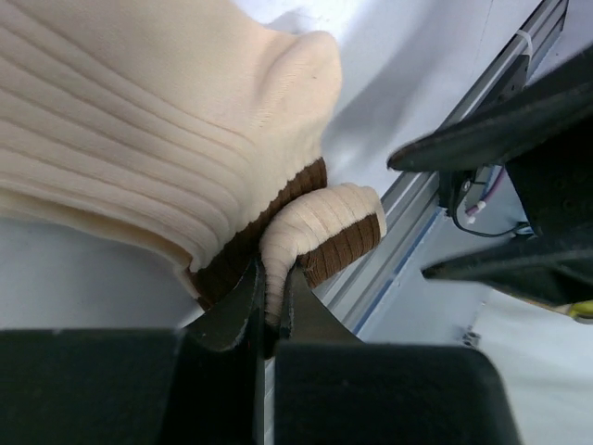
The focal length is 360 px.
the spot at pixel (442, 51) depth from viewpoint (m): 0.25
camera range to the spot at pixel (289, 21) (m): 0.14
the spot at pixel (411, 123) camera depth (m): 0.24
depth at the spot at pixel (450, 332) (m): 0.57
